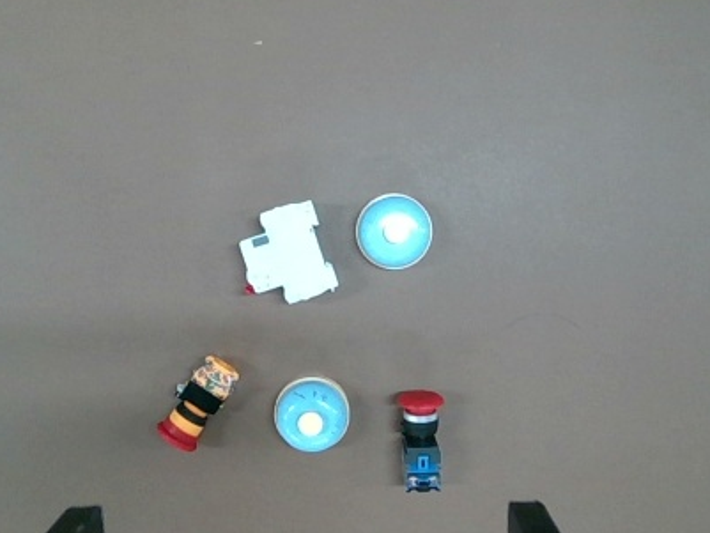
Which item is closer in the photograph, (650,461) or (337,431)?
(337,431)

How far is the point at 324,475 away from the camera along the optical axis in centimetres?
59.6

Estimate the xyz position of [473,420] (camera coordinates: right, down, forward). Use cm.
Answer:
(10.3, 13.4, 59.6)

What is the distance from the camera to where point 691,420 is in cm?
59.9

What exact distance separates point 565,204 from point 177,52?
1.164 feet

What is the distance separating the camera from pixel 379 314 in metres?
0.591

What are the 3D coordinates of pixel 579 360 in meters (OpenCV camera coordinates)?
(0.195, 0.082, 0.595)

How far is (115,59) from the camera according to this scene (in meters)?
0.577

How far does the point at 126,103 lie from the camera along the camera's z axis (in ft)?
1.899

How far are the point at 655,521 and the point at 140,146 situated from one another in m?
0.555

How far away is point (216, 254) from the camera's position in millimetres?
586

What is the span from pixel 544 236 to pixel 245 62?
29.5cm

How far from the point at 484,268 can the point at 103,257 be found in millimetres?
326

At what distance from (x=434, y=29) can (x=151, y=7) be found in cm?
24.0

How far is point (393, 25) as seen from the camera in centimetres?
58.0

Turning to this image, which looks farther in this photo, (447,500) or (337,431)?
(447,500)

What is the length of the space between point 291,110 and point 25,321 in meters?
0.291

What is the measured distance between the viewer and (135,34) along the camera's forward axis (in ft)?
1.891

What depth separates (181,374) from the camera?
1.934 ft

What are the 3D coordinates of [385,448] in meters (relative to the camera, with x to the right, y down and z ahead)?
(0.026, 0.159, 0.596)
